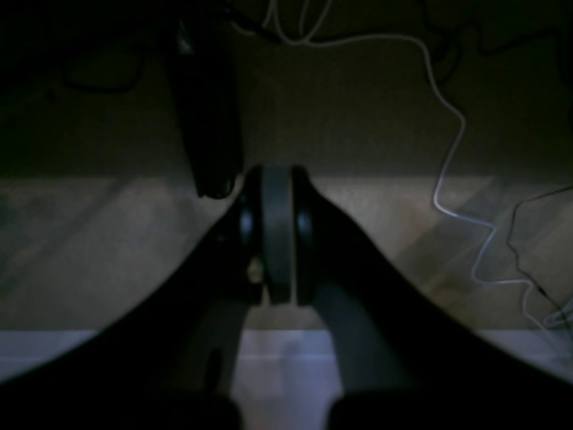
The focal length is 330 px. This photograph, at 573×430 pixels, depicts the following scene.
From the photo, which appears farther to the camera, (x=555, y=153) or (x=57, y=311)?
(x=57, y=311)

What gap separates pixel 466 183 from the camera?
0.82 meters

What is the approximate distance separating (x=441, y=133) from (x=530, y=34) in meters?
0.23

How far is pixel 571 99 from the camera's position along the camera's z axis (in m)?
0.69

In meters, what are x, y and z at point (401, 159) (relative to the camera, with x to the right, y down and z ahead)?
(0.270, -0.130, 0.768)

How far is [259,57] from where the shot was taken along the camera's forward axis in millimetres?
622

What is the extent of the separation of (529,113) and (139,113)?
2.759ft

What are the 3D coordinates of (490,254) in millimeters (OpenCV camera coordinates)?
(620, 121, 985)

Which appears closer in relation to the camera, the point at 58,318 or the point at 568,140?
the point at 568,140

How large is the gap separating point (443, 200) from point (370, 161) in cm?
24.6

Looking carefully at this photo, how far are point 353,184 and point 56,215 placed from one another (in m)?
0.77

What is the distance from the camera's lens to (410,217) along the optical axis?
2.875 feet

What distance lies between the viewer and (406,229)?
0.90 m

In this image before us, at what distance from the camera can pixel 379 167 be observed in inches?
30.59

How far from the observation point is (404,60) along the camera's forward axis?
0.64 meters

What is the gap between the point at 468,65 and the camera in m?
0.65

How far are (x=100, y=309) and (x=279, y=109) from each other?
2.993ft

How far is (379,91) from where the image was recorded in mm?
670

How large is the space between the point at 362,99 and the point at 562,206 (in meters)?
0.66

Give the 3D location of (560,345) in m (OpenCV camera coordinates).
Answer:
(1.085, 0.516, 1.273)
